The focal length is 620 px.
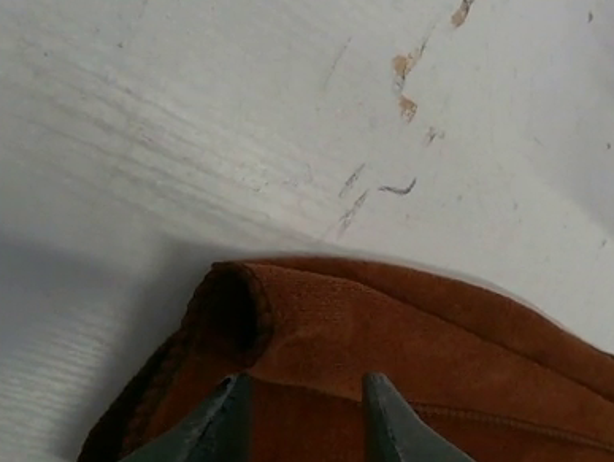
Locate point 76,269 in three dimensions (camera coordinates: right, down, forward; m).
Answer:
(-0.063, 0.011, 0.173)

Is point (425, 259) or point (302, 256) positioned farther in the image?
point (425, 259)

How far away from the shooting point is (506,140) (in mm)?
243

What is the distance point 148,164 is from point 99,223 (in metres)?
0.021

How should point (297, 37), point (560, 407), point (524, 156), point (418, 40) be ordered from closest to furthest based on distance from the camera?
point (297, 37)
point (418, 40)
point (524, 156)
point (560, 407)

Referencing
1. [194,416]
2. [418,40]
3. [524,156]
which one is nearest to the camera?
[194,416]

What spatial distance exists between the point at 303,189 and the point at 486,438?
144 millimetres

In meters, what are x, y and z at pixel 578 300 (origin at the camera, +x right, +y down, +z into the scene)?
(0.129, 0.033, 0.285)

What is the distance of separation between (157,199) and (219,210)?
19 mm

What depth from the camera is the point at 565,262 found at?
0.901 feet

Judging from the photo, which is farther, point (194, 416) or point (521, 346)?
point (521, 346)

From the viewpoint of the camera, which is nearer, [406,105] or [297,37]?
[297,37]

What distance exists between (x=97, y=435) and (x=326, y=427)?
79 millimetres

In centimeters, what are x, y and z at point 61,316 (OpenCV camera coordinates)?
(-6.8, 2.4, 17.4)

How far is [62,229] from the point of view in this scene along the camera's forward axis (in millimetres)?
170

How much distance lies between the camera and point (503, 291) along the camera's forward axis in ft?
0.842

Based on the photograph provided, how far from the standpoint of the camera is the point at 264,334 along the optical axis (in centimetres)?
18.3

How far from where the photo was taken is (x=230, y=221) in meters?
0.193

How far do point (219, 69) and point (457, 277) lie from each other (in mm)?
123

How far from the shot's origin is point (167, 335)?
0.189 meters

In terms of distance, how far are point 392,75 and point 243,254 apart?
7.9 centimetres

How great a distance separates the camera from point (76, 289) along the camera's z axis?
0.174 meters

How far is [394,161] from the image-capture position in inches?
8.60
